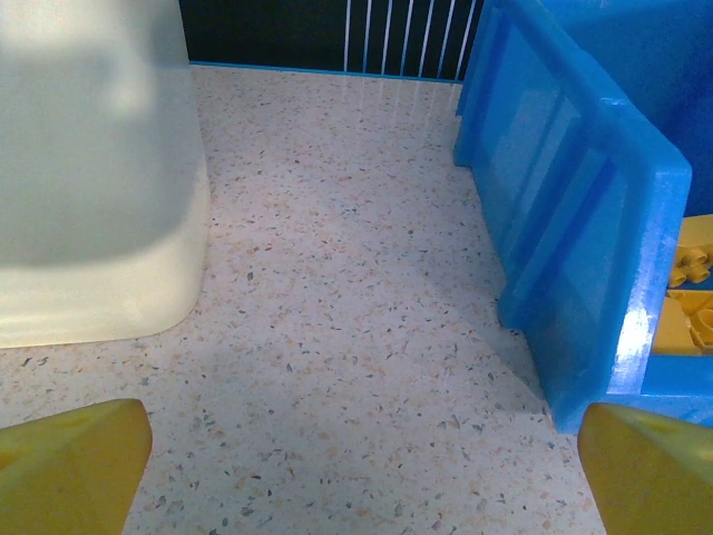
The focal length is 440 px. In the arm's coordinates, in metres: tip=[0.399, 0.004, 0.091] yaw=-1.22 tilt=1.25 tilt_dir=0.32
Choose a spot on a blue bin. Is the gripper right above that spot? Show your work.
Blue bin: at (585, 108)
Where the gripper would land: (341, 525)
Offset right in the picture ≈ 0.072 m
Offset up in the picture ≈ 0.099 m
Picture right, in the arm's axes = (cos(yaw), sin(yaw)) = (cos(-1.22), sin(-1.22)) = (0.344, -0.939)
Picture up, in the arm's axes = (-sin(yaw), cos(yaw)) = (0.939, 0.344)
Move = offset right × picture right + offset up × picture up = 0.072 × (0.344, -0.939) + 0.099 × (0.939, 0.344) = (0.118, -0.034) m
Target = tip + move = (0.399, 0.004) + (0.118, -0.034) = (0.517, -0.030) m
Length of the move = √(0.118² + (-0.034)²) = 0.123 m
Lined up (within 0.02 m)? 0.123 ≥ 0.02, so no
